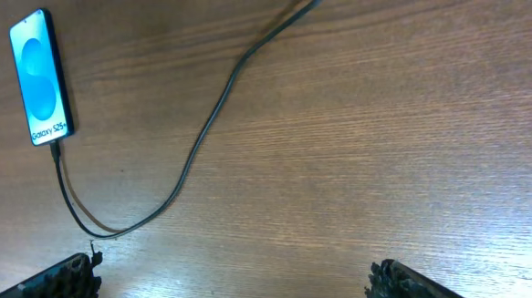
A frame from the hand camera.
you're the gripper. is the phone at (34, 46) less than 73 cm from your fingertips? Yes
